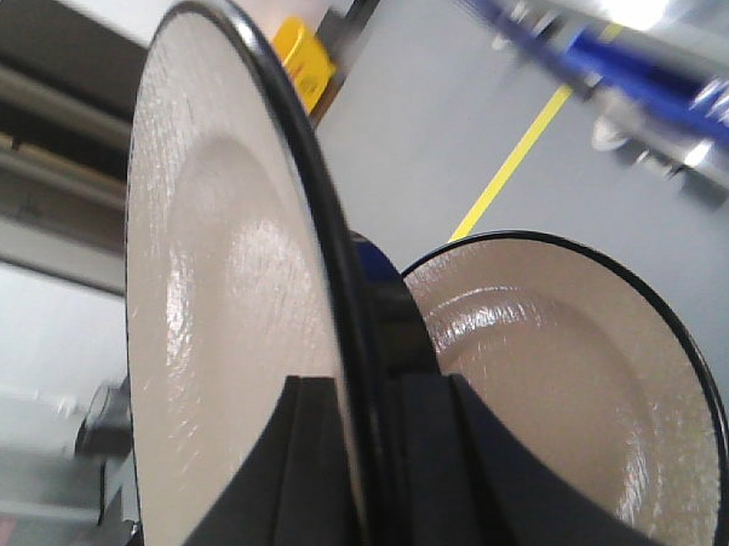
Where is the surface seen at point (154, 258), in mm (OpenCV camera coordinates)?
(-88, -6, 252)

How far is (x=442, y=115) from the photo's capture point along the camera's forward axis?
2.067 metres

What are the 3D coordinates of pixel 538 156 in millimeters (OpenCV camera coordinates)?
(479, -321, 1641)

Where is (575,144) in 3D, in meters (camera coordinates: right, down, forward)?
(0.548, -0.333, 1.546)

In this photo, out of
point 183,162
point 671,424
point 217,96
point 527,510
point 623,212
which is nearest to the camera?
point 527,510

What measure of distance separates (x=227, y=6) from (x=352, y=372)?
8.2cm

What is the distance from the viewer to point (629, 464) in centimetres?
28.1

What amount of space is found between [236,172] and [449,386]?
0.384 feet

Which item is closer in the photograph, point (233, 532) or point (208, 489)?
point (233, 532)

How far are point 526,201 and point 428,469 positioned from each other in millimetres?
1608

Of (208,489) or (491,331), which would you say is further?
(491,331)

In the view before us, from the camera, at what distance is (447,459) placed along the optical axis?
0.082 meters

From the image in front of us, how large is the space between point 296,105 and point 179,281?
157mm

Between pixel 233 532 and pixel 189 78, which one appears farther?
pixel 189 78

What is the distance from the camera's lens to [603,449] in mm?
289

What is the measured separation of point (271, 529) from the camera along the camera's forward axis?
72 millimetres

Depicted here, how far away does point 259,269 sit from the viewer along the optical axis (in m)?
0.193

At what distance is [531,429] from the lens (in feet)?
1.010

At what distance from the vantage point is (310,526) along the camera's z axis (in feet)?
0.237

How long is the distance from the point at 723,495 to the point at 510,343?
4.42 inches

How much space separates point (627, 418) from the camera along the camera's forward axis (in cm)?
28.4

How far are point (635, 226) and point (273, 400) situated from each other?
1.353 metres

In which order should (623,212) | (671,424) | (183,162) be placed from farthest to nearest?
(623,212) > (671,424) > (183,162)
